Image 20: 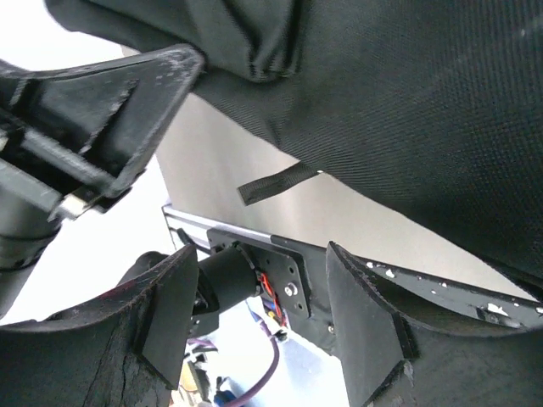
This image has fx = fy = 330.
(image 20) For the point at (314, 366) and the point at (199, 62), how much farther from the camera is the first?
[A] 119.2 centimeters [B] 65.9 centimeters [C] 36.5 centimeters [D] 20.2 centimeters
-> [D]
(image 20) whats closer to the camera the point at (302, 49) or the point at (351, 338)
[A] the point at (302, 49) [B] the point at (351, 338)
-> [B]
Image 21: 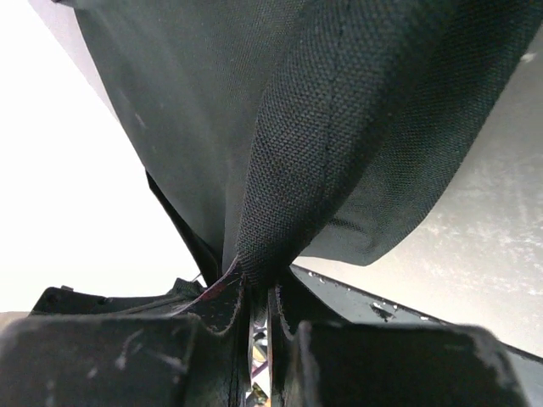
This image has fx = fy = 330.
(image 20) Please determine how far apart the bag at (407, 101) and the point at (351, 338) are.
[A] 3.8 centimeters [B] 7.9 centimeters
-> [B]
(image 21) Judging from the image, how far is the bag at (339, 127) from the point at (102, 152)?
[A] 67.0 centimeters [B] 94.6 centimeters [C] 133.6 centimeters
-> [A]
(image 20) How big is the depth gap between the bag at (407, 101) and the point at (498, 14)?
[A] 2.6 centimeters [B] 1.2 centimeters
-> [A]
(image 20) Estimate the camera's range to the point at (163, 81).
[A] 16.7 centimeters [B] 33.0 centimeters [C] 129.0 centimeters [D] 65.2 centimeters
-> [A]
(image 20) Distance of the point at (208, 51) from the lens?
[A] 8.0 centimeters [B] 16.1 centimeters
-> [B]
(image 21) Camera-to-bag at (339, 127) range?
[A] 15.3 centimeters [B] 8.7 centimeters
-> [B]
